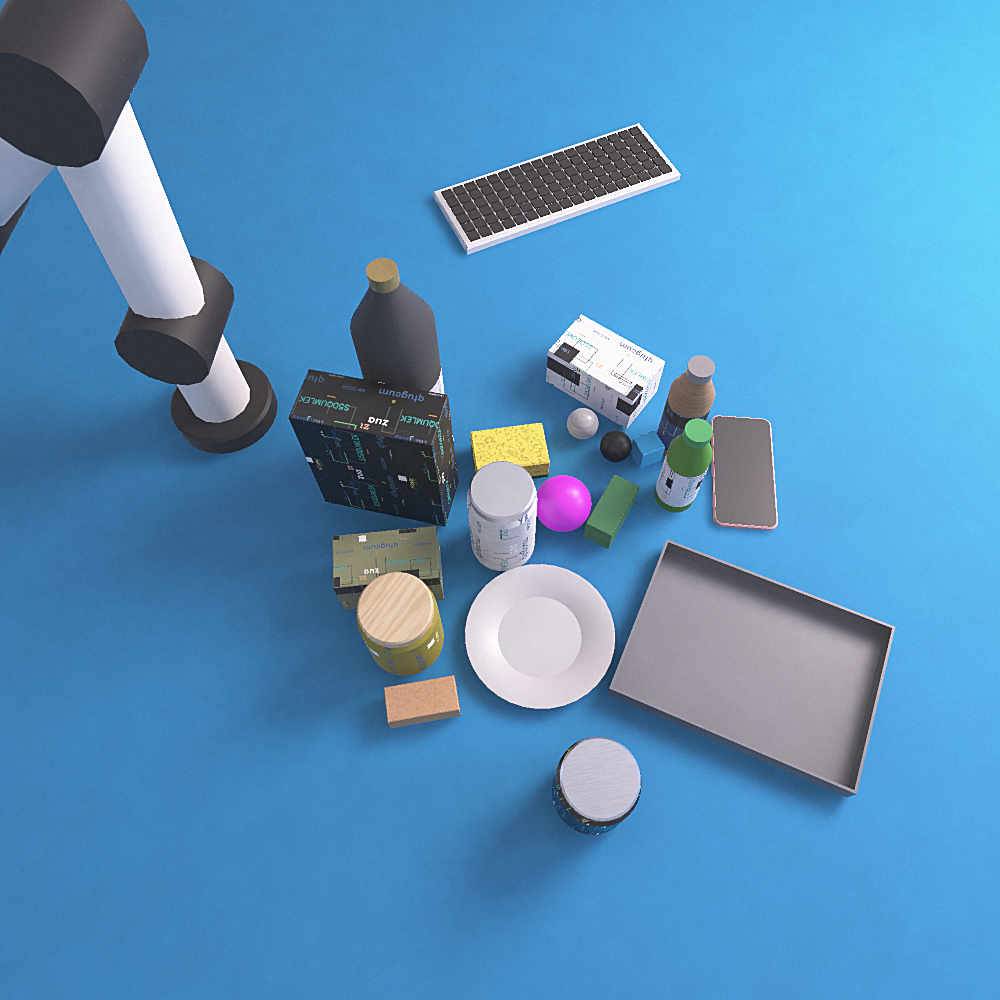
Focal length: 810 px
As seen in the photo, which lies farther from the camera: the jar at 596,785 or the bottle at 687,399? Answer: The bottle, by depth.
Work out which of the phone at 743,473 and the keyboard at 554,187 is closer to the camera. Answer: The phone is closer to the camera.
Where along the depth axis is the surface at 761,269, counting from the camera? Answer: Looks like 117.0 cm.
The surface at 911,294 — depth? Answer: About 114.5 cm.
In this image, which is closer: the surface at 685,727 or the surface at 638,165? Answer: The surface at 685,727, it seems.
What's the distance from my viewpoint to the surface at 634,740? Answer: Maybe 86.7 cm.
